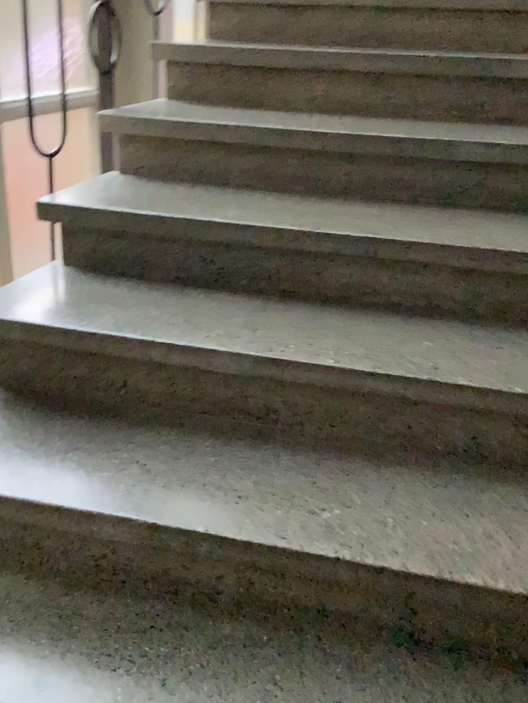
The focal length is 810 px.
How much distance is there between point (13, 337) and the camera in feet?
5.21

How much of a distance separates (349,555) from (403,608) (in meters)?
0.14

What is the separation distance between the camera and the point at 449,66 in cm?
214

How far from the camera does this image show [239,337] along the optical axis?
59.5 inches

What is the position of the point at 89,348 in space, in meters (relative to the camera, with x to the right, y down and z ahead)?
(-0.33, -0.01, 1.55)

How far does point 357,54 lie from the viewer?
7.36 ft

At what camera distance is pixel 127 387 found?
5.12ft

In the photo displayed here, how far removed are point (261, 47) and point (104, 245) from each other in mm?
845

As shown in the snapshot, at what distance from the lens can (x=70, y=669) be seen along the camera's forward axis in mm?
1169

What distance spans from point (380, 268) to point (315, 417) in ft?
1.22

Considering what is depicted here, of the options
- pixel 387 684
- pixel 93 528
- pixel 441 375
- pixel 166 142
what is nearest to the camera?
pixel 387 684

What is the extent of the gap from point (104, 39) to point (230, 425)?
1149 millimetres

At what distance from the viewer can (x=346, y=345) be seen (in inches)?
58.7

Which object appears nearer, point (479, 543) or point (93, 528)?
point (479, 543)

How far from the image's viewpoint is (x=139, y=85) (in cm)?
214

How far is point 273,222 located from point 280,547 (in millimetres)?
741

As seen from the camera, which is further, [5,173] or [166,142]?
[5,173]

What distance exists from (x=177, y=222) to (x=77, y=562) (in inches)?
28.8

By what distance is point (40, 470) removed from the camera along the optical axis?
1362 millimetres

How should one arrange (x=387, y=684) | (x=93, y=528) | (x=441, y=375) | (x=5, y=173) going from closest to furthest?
(x=387, y=684) < (x=93, y=528) < (x=441, y=375) < (x=5, y=173)

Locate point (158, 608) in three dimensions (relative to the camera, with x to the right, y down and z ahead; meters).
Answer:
(-0.17, 0.40, 1.30)

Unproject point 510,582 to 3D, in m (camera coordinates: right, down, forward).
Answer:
(0.34, 0.32, 1.14)

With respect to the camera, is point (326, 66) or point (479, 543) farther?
point (326, 66)
